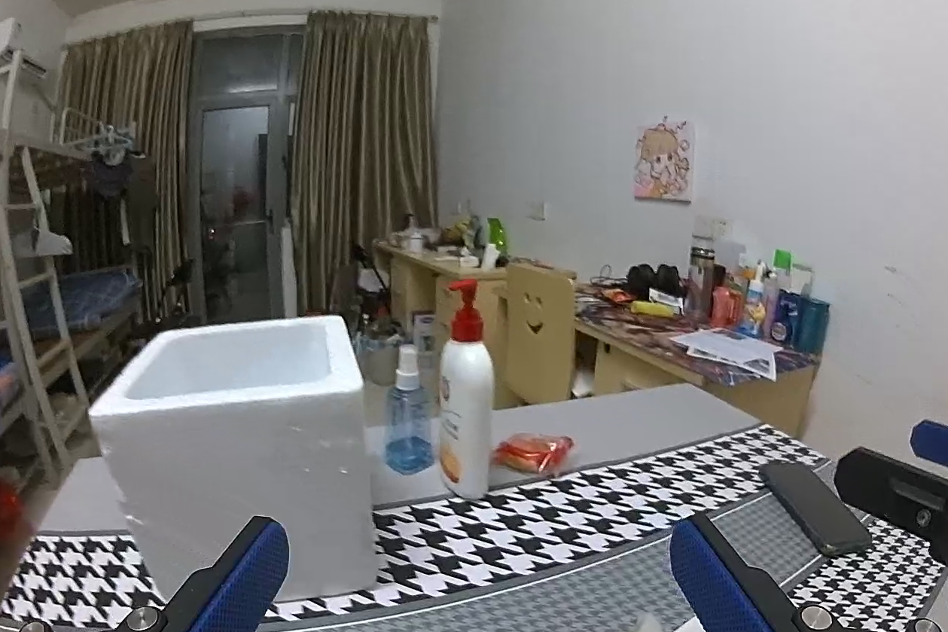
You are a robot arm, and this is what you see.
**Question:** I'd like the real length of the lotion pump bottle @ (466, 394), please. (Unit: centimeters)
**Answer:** Approx. 19.6 centimeters.

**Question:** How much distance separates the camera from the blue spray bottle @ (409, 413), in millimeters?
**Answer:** Approx. 444 millimeters.

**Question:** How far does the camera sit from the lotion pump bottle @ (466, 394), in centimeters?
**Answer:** Approx. 38.7 centimeters.

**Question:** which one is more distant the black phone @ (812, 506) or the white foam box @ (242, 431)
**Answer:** The black phone.

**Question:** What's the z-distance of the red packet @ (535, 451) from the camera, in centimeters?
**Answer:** Approx. 47.2 centimeters.

